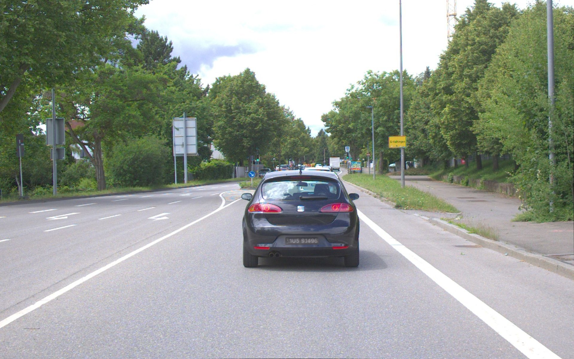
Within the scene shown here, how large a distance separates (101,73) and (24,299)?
40.4 m

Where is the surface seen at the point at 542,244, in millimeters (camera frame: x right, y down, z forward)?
(4594, 1226, 18313)

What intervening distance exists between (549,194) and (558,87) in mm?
2794

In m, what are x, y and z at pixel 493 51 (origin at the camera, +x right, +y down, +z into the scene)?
(12.98, -7.70, 63.88)

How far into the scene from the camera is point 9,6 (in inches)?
1659

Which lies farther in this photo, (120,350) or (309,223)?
(309,223)

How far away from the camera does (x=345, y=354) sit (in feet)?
27.8

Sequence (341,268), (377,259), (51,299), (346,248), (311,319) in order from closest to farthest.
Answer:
(311,319), (51,299), (346,248), (341,268), (377,259)

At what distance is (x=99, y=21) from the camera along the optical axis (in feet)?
159

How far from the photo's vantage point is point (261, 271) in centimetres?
1476

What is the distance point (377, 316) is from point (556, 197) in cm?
1418

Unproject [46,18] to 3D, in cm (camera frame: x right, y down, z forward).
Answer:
(-1013, -663, 4346)

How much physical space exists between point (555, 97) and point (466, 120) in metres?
38.9

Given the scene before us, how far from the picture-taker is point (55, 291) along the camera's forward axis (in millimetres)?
12606

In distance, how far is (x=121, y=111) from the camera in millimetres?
66950

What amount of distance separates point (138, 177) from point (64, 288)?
60.4m

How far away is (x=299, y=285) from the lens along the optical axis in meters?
13.3

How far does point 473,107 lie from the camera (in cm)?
6240

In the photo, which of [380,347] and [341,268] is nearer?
[380,347]

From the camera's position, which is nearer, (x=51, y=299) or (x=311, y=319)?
(x=311, y=319)

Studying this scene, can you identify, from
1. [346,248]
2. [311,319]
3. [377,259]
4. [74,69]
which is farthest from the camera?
[74,69]

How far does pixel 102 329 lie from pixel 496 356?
3.75 metres

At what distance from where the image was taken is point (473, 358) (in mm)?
8138
